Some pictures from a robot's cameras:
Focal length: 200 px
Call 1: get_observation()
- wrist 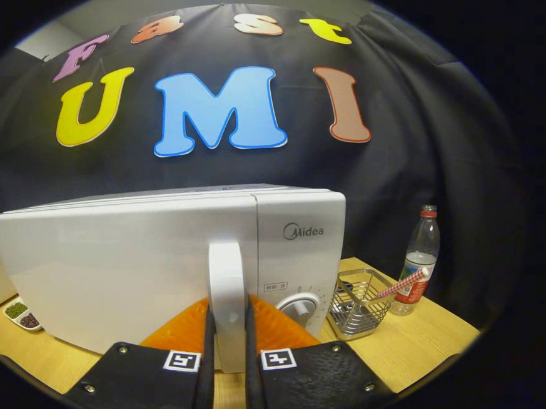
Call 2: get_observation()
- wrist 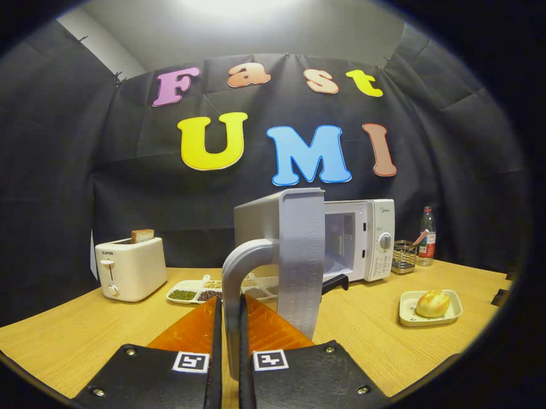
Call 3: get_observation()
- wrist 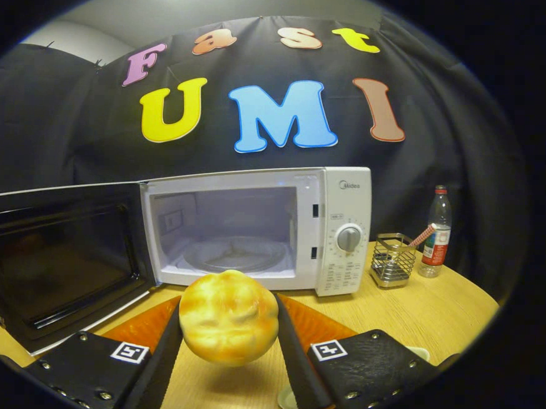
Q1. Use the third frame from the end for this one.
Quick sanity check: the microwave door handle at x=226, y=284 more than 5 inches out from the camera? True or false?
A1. false

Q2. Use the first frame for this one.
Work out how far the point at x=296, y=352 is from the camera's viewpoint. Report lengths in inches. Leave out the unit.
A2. 2.5

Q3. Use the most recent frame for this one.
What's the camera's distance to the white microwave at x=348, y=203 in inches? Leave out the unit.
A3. 11.1

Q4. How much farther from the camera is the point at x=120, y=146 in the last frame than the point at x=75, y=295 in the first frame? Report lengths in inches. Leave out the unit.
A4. 22.3

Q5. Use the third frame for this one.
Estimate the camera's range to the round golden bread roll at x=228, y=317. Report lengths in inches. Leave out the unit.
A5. 3.7

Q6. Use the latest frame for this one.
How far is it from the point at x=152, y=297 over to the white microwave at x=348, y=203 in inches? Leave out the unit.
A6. 14.8

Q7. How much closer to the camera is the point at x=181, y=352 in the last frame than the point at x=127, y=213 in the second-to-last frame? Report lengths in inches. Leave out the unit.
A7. 21.8

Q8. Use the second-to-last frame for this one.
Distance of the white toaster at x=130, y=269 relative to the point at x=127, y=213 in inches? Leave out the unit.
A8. 19.3

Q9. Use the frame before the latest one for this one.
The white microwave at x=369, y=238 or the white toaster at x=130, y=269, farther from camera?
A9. white microwave

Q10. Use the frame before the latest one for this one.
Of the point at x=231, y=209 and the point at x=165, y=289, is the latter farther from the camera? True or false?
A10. false

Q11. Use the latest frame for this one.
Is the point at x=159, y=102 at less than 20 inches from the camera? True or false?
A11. false

